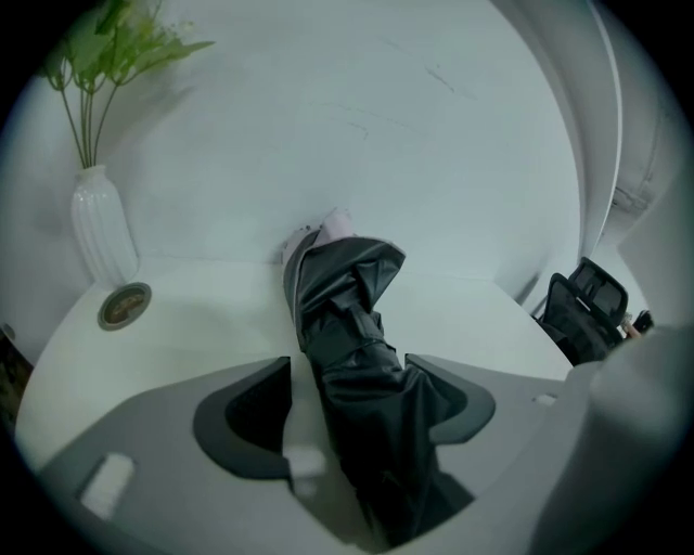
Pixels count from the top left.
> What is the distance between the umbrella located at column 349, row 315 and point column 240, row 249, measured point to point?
161 mm.
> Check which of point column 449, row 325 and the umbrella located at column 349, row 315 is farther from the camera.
Point column 449, row 325.
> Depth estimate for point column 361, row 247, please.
109 mm.
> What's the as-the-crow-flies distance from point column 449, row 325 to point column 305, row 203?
214 mm.
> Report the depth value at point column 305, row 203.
170 mm.
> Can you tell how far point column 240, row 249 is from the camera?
176 mm.
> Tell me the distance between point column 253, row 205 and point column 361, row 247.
134 mm.
